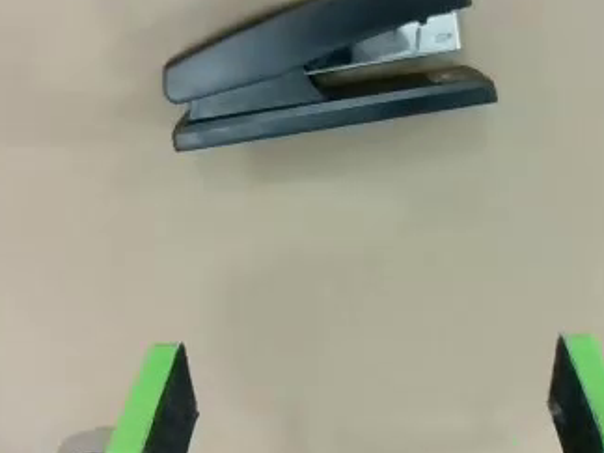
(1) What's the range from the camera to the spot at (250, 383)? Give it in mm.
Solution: 327
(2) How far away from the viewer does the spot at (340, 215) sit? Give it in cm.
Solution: 28.7
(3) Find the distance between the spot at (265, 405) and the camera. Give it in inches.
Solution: 13.1
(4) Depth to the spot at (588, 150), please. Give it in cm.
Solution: 27.3
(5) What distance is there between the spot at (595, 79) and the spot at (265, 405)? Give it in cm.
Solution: 22.0
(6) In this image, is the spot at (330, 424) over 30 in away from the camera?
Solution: no
